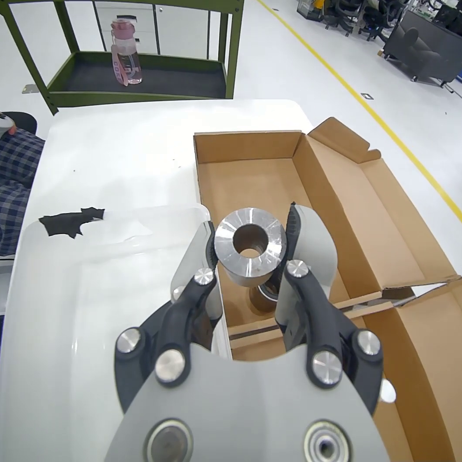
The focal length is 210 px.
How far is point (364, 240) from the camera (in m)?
0.305
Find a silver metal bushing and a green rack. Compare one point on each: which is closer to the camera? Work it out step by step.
Silver metal bushing: at (250, 226), depth ~ 11.9 cm
Green rack: at (85, 81), depth ~ 78.4 cm
Depths: 11.9 < 78.4
Answer: silver metal bushing
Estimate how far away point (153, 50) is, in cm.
157.1
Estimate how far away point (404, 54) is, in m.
2.572
